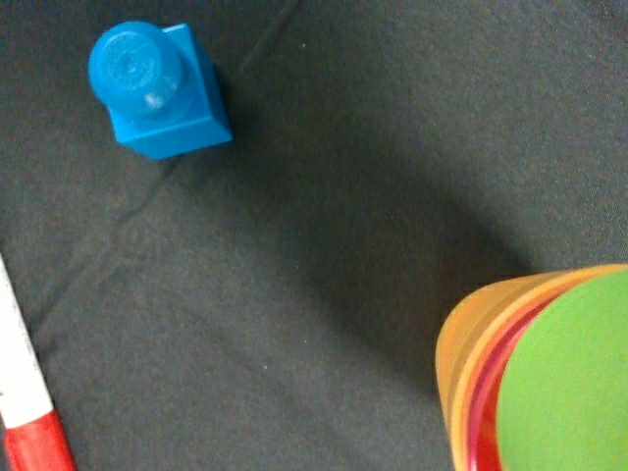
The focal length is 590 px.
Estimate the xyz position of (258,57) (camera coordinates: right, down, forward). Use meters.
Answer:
(-0.021, -0.067, 0.224)

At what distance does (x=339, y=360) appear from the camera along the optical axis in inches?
8.78

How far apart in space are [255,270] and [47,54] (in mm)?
113

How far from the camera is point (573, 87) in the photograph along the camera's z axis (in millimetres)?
220

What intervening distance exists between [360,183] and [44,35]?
131 mm

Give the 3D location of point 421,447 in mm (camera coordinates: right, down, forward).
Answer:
(39, 78, 222)

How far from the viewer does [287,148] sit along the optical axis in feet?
0.734

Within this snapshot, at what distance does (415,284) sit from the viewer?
22.2cm

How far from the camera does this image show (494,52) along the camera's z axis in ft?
0.725

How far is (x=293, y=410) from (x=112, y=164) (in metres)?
0.115

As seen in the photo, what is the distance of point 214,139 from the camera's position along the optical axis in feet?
0.710

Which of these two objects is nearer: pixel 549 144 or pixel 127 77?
pixel 127 77

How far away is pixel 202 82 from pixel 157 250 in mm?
70

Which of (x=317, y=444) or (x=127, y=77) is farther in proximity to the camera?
(x=317, y=444)

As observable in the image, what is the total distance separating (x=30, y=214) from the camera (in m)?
0.227

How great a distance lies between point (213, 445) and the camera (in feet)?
0.737

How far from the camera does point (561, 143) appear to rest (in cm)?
22.0

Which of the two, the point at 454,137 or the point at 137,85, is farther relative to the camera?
the point at 454,137

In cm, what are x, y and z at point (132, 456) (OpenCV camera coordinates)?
(-6.8, 8.3, 22.6)

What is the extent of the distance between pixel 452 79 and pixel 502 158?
3.4cm

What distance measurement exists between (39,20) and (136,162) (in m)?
0.065
